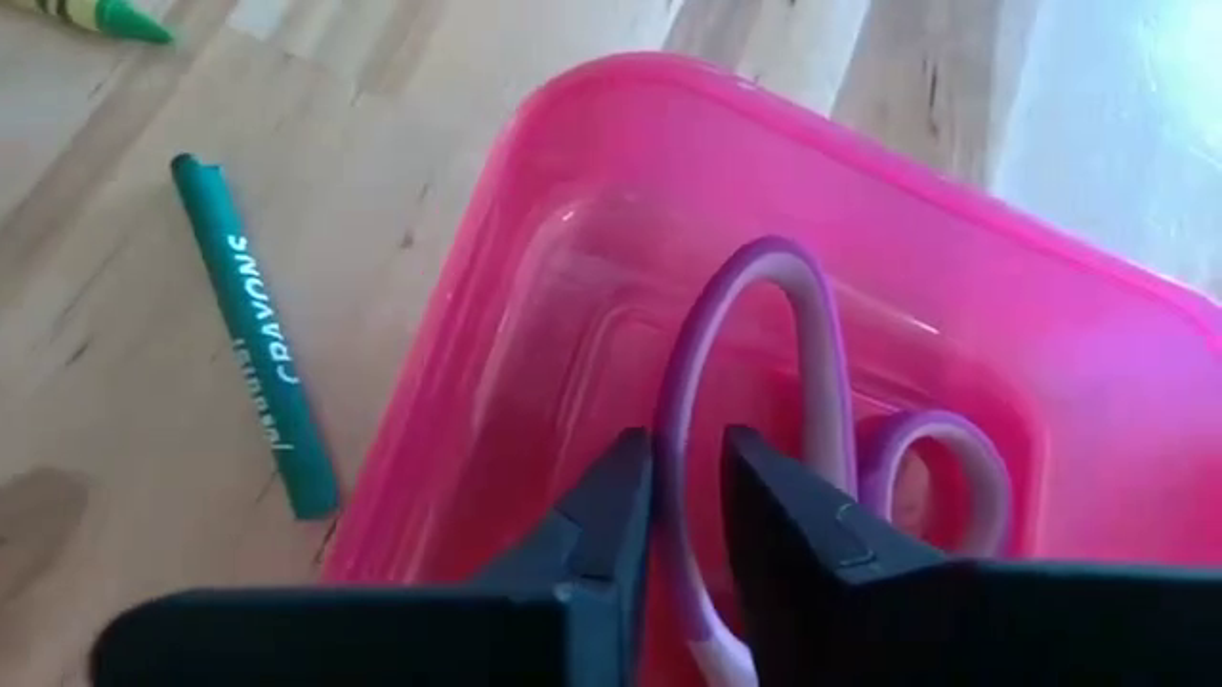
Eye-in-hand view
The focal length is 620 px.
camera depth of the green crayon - 4.4 inches.
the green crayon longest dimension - 2.9 inches.
